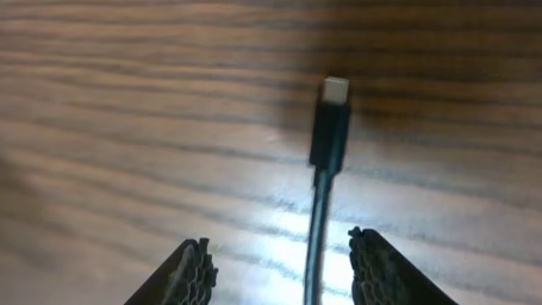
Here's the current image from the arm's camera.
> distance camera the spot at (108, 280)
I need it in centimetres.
about 17.0 cm
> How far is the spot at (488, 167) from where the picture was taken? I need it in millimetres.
about 117 mm
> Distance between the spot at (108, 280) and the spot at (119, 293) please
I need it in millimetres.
about 7 mm
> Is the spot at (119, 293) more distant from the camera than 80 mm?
yes
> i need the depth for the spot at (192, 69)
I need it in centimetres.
about 13.4 cm
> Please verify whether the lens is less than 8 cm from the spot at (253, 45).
no
